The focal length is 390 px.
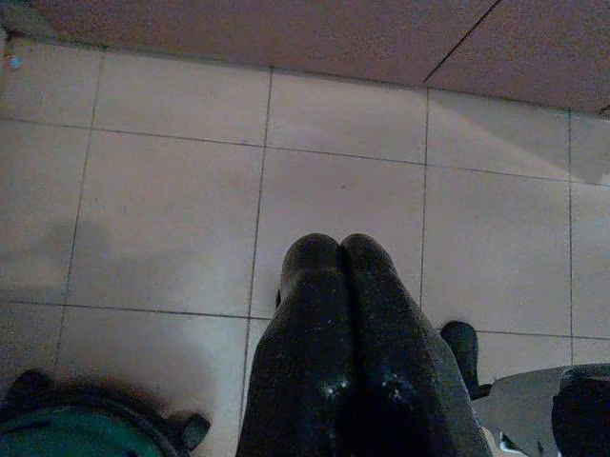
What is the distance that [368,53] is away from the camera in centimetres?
60.4

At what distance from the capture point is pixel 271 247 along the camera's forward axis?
2.168 ft

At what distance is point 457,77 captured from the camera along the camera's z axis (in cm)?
65.8

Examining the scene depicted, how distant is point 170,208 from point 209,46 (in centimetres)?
27.2

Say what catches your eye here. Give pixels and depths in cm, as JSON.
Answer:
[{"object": "floor tiles", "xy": [172, 219], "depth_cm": 64.7}]

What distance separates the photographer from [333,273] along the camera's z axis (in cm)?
7.6

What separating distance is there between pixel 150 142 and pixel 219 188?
0.462 ft

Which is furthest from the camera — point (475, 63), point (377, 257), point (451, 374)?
point (475, 63)

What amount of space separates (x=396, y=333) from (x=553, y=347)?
79.6 cm

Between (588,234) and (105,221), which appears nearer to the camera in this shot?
(105,221)

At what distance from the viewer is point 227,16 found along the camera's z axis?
53.2cm

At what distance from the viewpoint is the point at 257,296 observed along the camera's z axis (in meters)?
0.65

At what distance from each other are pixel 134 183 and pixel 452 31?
0.54 m

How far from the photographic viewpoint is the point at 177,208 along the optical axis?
64.9cm

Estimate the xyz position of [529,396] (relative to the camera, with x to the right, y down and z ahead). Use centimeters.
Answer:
(23.2, 17.9, 40.2)

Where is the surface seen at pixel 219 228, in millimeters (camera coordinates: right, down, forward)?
(-151, 4, 654)

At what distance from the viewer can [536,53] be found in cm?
56.5

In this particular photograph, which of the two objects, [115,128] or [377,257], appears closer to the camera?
[377,257]
